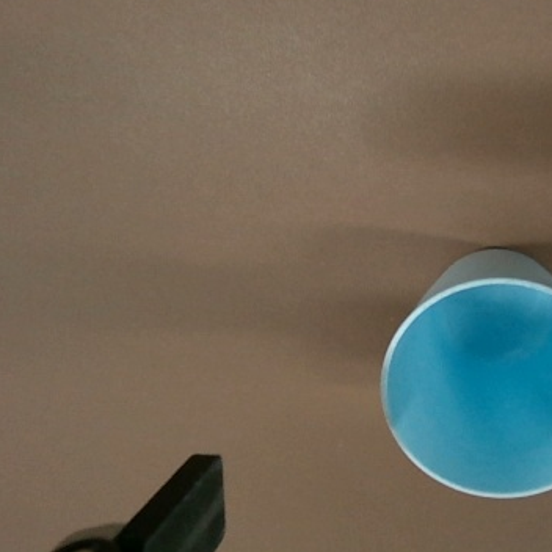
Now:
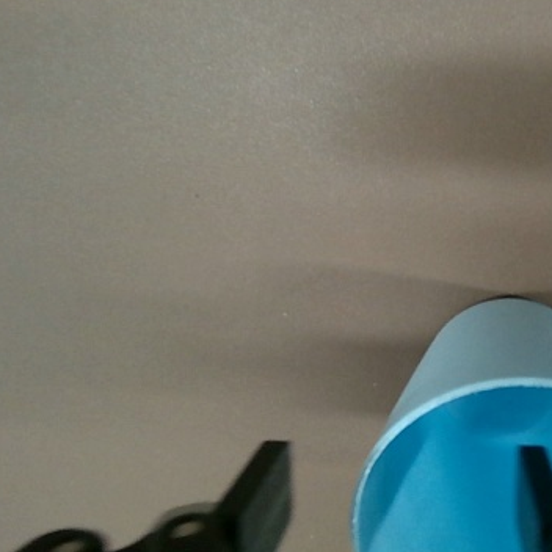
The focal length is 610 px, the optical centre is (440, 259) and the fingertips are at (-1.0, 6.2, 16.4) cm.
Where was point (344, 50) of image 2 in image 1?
[370, 61]
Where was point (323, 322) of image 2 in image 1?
[346, 270]
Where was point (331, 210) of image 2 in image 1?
[358, 183]
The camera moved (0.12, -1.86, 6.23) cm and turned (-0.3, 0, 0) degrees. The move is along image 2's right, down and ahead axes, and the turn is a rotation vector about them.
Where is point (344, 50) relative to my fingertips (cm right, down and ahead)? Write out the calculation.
Same point in image 1: (370, 61)
Lens distortion: small
With the camera's turn undone = (370, 61) rotated by (0.3, 0, 0) degrees = (370, 57)
Parallax in x = 370 - 344 = 26 px
Pixels from centre = 370 - 440 = -70 px
Depth = (focal length × move right - pixels from centre × move ahead) / parallax = (610 × 0.12 - (-70) × 6.23) / 26 = (73.2 - (-436.1)) / 26 = 509.3 / 26 = 19.6 cm
Right of the camera = (x - centre x) × depth / focal length = (344 - 440) × 19.6 / 610 = -3.1 cm
Down from the camera = (y - centre y) × depth / focal length = (50 - 259) × 19.6 / 610 = -6.7 cm
From the fingertips = (right, down, depth) - fingertips = (-3.1, -6.7, 19.6) - (-1.0, 6.2, 16.4) = (-2.1, -12.9, 3.2) cm
Is that point where the fingertips would close? no
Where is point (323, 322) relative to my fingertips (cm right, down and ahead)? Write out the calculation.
Same point in image 1: (346, 270)
Lens distortion: small
With the camera's turn undone = (346, 270) rotated by (0.3, 0, 0) degrees = (346, 267)
Parallax in y = 267 - 322 = -55 px
Pixels from centre = 267 - 259 = 8 px
Depth = (focal length × move down - pixels from centre × move ahead) / parallax = (610 × (-1.86) - 8 × 6.23) / (-55) = (-1134.6 - 49.84) / (-55) = -1184.44 / (-55) = 21.5 cm
Right of the camera = (x - centre x) × depth / focal length = (323 - 440) × 21.5 / 610 = -4.1 cm
Down from the camera = (y - centre y) × depth / focal length = (322 - 259) × 21.5 / 610 = 2.2 cm
From the fingertips = (right, down, depth) - fingertips = (-4.1, 2.2, 21.5) - (-1.0, 6.2, 16.4) = (-3.1, -4.0, 5.1) cm
Is that point where the fingertips would close? no
